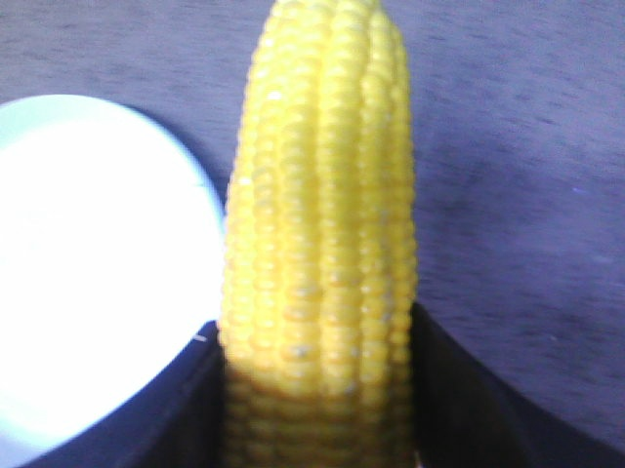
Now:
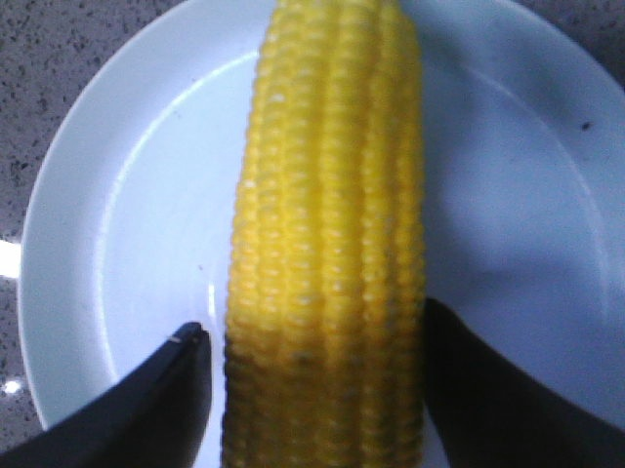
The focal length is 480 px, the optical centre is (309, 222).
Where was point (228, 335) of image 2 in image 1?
moved
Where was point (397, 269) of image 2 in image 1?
moved
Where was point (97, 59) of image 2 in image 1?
out of view
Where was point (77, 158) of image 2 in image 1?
out of view
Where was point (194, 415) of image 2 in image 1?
on the gripper
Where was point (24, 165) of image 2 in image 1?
out of view
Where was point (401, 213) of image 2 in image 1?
moved
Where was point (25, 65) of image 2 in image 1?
out of view
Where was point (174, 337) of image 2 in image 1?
on the gripper
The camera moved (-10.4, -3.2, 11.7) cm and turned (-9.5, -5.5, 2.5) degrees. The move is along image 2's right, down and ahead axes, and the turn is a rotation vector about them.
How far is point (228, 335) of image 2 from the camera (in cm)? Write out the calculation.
Match in image 1: it moved, so can't triangulate
Estimated depth ≈ 10.8 cm
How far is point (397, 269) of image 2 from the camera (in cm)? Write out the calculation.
Match in image 1: it moved, so can't triangulate
Estimated depth ≈ 10.3 cm
